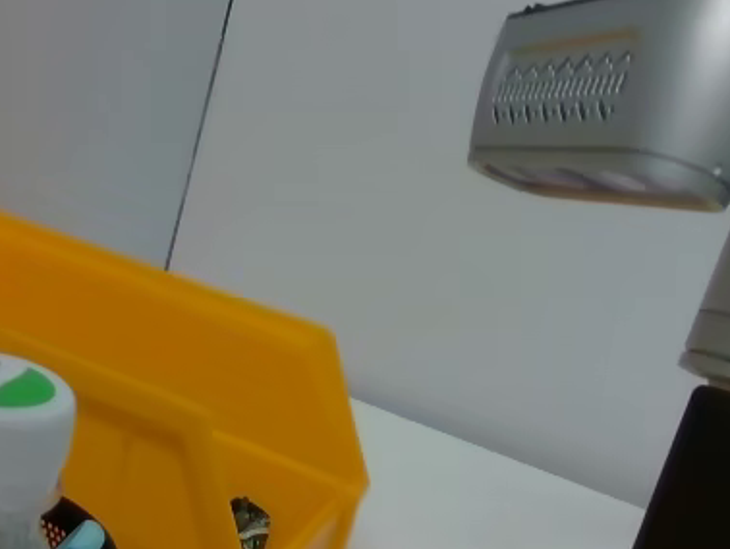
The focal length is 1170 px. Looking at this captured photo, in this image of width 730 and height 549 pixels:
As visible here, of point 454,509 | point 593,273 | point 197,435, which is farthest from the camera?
point 593,273

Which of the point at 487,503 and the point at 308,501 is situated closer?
the point at 308,501

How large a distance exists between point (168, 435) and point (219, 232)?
47.6 centimetres

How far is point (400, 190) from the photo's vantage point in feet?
2.69

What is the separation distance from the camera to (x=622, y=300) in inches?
31.53

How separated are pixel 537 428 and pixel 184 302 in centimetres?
37.7

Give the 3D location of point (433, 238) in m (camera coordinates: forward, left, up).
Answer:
(0.821, -0.047, 0.025)

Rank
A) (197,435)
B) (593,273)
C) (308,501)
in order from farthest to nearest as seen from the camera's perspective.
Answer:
1. (593,273)
2. (308,501)
3. (197,435)

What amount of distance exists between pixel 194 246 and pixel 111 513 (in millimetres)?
472

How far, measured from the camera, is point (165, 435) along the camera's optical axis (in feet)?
1.28

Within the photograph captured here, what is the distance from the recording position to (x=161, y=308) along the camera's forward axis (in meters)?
0.53

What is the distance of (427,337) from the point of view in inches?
32.88

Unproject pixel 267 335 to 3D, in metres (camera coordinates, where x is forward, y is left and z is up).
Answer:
(0.516, 0.043, -0.027)

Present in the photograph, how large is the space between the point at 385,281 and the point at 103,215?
20.8cm

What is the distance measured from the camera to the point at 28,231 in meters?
0.54

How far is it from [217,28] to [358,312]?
0.22 meters

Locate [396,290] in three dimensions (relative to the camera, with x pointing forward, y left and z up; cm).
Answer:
(83.4, -2.2, -1.2)

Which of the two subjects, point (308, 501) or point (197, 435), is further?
point (308, 501)

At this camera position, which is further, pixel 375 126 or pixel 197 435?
pixel 375 126

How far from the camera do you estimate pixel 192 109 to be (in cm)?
81.9

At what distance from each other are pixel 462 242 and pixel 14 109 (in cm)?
33.5

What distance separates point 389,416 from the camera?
81.5 centimetres

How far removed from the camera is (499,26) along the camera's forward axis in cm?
78.5
